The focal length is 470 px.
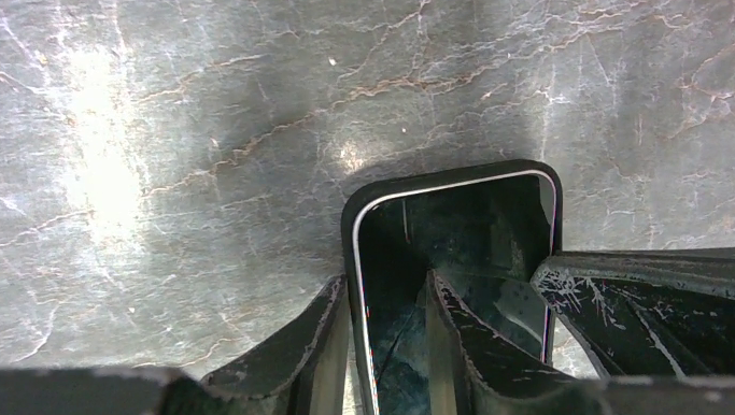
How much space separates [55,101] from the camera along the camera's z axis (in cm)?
11.8

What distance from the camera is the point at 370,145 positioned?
0.14m

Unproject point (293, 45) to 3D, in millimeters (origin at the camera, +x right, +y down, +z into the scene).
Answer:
(-20, -43, 128)

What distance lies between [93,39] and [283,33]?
0.04m

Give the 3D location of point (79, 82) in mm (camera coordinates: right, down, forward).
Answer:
(-70, -30, 118)

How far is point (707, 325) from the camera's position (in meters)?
0.10

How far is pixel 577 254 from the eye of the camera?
0.15 m

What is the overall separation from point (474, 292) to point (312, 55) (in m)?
0.09

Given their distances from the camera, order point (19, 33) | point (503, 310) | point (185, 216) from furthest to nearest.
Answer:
point (503, 310)
point (185, 216)
point (19, 33)

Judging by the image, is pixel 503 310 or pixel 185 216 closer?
pixel 185 216

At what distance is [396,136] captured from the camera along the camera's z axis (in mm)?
143

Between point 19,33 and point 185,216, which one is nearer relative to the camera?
point 19,33

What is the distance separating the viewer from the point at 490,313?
16.2 cm

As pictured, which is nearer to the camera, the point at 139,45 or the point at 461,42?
the point at 139,45

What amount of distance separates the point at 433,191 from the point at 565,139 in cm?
5.6

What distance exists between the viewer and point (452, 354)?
0.08 m

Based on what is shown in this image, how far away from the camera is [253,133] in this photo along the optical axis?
0.434 ft

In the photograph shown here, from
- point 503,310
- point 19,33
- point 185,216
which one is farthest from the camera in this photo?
point 503,310

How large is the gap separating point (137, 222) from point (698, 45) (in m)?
0.20

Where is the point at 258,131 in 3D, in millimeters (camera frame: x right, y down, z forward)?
(-30, -21, 133)

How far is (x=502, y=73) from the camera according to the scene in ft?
0.48

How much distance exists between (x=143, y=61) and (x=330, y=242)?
71 mm

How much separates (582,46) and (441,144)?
58mm
